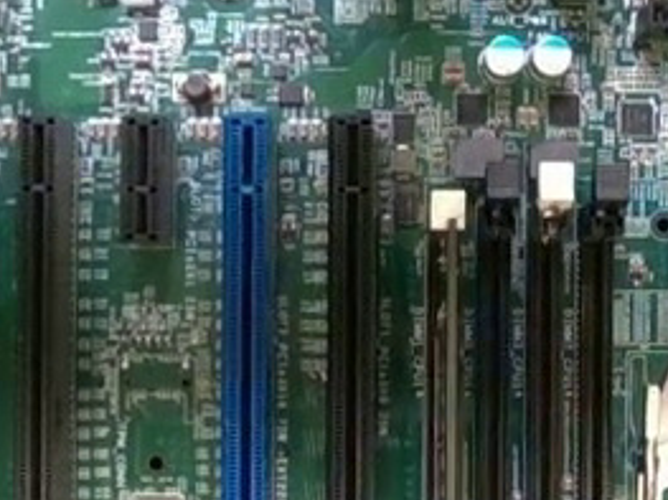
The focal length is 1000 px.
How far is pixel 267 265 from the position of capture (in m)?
0.197

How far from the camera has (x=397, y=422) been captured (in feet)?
0.658

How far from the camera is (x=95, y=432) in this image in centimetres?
20.5

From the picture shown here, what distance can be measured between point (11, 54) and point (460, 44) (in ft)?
0.301

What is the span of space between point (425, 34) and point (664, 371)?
0.083m

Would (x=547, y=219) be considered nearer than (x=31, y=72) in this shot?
Yes

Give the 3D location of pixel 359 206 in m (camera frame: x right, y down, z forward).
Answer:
(0.005, -0.008, 0.195)

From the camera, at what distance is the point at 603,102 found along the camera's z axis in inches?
7.90

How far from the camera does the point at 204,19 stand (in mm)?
206

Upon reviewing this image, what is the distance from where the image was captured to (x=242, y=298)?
195 millimetres

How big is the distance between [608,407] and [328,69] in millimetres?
87

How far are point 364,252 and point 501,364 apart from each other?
3.5 centimetres

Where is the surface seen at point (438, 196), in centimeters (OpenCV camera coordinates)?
(1.9, -1.0, 18.1)

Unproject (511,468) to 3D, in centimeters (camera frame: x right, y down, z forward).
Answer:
(3.6, 4.4, 19.8)

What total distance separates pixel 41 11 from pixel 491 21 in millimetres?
92

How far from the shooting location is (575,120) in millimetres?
201

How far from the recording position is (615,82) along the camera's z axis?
201mm

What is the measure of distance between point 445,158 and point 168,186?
0.055 meters

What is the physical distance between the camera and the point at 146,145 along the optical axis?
0.647ft
